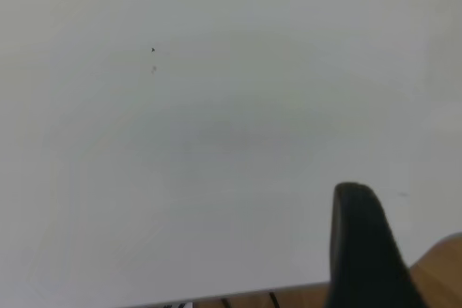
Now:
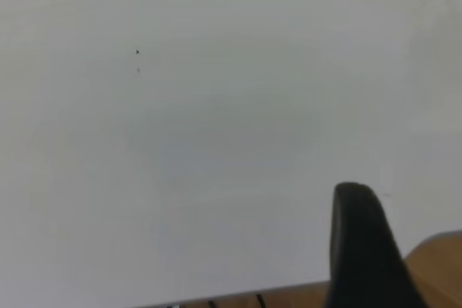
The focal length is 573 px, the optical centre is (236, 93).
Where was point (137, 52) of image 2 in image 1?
[151, 50]
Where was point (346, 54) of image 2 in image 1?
[361, 53]
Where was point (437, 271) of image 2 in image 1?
[451, 272]
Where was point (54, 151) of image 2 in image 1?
[70, 147]
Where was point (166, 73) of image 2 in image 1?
[181, 71]
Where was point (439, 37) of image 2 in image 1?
[456, 36]
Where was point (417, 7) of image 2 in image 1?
[434, 6]
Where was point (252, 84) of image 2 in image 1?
[266, 83]
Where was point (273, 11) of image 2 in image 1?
[288, 10]
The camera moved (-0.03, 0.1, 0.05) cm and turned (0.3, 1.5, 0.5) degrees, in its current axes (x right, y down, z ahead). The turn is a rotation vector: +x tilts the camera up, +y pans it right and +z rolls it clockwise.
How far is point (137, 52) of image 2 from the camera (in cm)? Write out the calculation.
Same point in image 1: (151, 50)
Lens distortion: small
Corrected for the turn = (151, 50) rotated by (-0.3, -1.5, -0.5) degrees = (135, 54)
Disparity in x = 135 − 137 = -2 px, too small to triangulate
Depth by eye ≈ 55.3 cm
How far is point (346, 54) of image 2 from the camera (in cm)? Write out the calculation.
Same point in image 1: (361, 53)
Lens distortion: small
Corrected for the turn = (361, 53) rotated by (-0.3, -1.5, -0.5) degrees = (345, 55)
Disparity in x = 345 − 346 = -1 px, too small to triangulate
Depth by eye ≈ 54.2 cm
